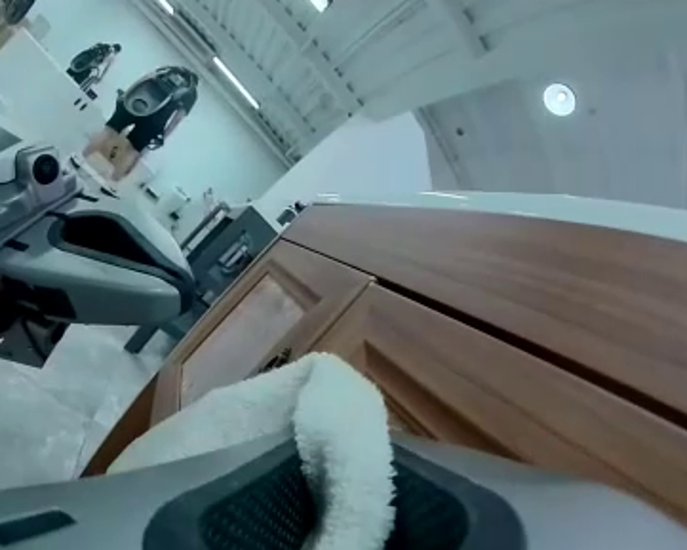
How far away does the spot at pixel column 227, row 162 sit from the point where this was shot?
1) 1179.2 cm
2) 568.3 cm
2
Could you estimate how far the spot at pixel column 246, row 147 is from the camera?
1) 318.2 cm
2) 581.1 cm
2
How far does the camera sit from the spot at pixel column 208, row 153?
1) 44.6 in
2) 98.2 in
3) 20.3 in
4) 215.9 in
4
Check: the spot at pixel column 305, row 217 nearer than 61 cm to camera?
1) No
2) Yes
2
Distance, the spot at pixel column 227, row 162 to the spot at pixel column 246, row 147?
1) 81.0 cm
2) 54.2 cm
2
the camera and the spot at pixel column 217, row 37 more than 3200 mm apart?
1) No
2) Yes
2
